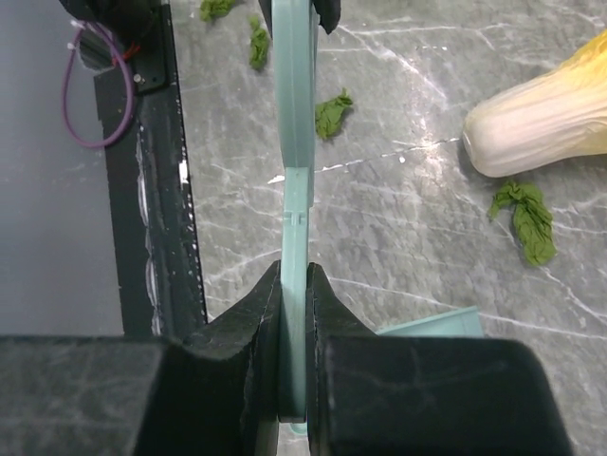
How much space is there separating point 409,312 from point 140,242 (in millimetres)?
337

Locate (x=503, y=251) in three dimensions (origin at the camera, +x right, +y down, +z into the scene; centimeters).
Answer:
(19.1, 2.5, 36.8)

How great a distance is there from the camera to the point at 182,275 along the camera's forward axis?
1.495 feet

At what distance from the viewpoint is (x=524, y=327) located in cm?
35.7

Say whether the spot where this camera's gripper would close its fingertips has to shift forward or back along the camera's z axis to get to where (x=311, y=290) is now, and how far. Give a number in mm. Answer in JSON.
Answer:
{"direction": "back", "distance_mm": 39}

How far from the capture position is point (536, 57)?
37.4 cm

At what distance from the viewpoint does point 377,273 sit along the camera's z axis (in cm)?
39.8

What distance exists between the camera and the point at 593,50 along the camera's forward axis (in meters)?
0.30

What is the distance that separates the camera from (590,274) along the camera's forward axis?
13.65 inches

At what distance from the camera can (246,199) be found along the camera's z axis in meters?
0.44

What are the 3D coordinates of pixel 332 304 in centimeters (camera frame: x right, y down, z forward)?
(0.6, 2.0, 9.8)

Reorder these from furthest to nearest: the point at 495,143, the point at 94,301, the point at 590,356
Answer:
the point at 94,301
the point at 590,356
the point at 495,143

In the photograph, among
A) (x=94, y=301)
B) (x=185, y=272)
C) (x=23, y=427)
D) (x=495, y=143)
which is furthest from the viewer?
(x=94, y=301)

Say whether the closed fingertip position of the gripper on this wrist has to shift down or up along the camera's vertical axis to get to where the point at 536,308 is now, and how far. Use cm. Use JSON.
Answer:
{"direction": "down", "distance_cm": 6.1}

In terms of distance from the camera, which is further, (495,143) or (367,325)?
(367,325)

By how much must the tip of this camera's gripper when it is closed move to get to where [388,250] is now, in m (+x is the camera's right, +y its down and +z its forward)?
(0.088, 0.007, 0.247)

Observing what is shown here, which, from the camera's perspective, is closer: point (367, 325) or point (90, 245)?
point (367, 325)

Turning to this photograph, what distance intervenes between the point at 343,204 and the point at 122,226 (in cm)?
29.0

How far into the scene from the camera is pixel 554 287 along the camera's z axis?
0.35 metres

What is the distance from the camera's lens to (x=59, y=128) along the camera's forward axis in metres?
0.53

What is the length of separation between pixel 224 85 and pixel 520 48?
13.18 inches

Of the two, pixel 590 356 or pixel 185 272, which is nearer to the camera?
pixel 590 356

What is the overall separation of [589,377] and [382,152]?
291mm

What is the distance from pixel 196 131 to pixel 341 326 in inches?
17.27

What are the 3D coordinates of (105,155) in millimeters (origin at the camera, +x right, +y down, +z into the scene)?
(-276, -95, 499)

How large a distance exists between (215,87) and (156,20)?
0.14 meters

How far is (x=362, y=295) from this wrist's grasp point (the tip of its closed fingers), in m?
0.26
